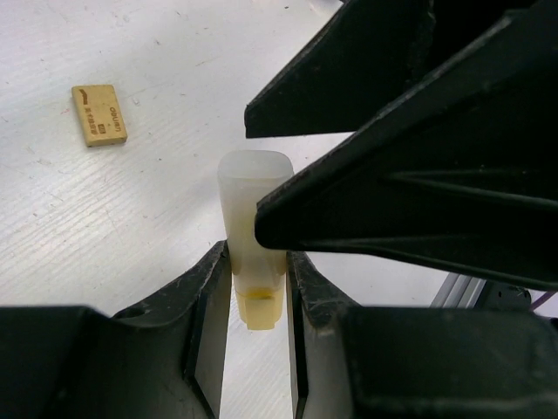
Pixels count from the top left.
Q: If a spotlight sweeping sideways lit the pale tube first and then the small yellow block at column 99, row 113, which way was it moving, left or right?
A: left
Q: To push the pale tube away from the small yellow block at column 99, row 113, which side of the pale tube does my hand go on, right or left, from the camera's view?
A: left
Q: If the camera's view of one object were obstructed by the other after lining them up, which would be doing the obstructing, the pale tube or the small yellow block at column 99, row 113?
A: the pale tube
